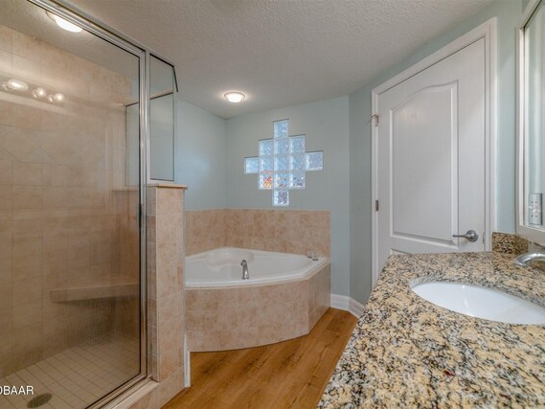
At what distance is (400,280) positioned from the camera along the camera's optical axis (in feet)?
2.69

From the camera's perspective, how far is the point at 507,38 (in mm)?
1319

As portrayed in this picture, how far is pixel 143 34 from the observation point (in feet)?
5.10

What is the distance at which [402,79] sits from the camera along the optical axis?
190 cm

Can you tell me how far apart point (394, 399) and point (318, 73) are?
2.29m

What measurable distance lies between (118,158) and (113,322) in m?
0.98

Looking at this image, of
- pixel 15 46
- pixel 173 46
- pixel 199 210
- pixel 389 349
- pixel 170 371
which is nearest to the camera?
pixel 389 349

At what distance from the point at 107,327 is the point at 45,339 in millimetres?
274

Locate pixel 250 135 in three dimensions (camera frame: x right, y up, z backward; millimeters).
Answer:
(-302, 917, -3146)

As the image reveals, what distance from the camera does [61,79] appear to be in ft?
4.20

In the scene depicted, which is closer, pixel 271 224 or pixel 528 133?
pixel 528 133

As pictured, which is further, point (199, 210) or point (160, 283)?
point (199, 210)

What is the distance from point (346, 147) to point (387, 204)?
0.85 m

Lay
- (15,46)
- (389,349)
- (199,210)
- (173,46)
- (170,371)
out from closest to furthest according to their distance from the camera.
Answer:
(389,349) < (15,46) < (170,371) < (173,46) < (199,210)

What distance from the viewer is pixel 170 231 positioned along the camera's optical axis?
143cm

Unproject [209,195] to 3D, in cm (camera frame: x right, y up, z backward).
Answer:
(-82, 11, -302)

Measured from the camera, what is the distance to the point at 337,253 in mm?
2666

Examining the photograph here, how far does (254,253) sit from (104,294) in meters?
1.78

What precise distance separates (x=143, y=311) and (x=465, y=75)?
2399mm

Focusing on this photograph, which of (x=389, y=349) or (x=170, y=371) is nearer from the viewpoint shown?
(x=389, y=349)

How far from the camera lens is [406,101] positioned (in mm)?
1878

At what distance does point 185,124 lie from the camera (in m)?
2.67

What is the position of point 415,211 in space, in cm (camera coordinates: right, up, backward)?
(106, -5, -182)
